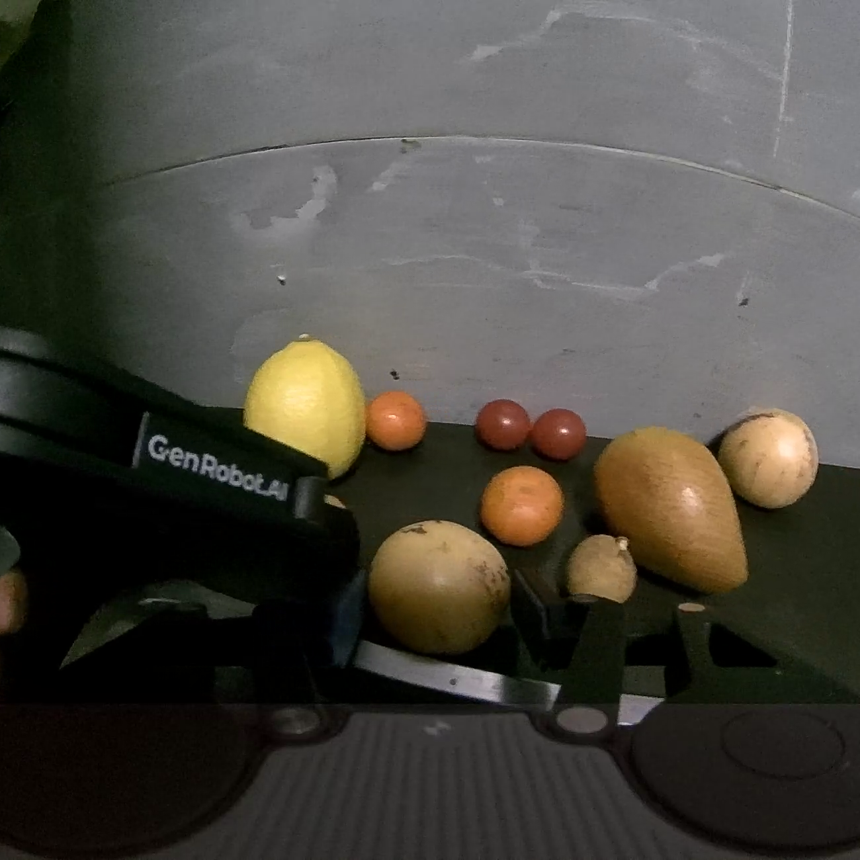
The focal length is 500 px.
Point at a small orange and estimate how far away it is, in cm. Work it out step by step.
Position in the image: (395, 416)
Endpoints: (396, 391), (396, 450)
Size in the image = 450 - 391 = 59 px
Actual size ≈ 2.8 cm
Depth = focal length · actual size / size in the image = 500 · 2.8 / 59 = 23.7 cm
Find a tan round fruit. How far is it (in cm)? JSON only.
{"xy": [439, 586], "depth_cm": 13.5}
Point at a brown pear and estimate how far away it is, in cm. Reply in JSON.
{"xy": [663, 494], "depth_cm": 17.3}
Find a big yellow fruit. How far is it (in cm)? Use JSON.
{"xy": [307, 395], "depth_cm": 20.0}
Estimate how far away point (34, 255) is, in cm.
19.2
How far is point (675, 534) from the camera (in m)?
0.167
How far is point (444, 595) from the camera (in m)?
0.135
